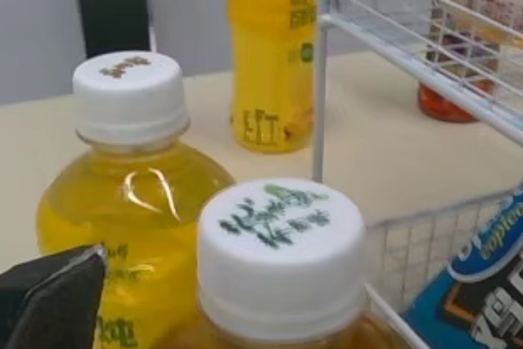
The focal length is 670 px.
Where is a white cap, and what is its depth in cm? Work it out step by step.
Pixel: (282, 273)
Endpoints: (198, 261), (363, 261)
Apparent size = 363 - 198 = 165 px
Physical size ~ 2.9 cm
Distance from the camera = focal length * physical size / apparent size = 670 * 2.9 / 165 = 11.8 cm
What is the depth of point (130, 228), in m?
0.18
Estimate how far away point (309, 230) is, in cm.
11.5
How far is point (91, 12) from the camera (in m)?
0.66
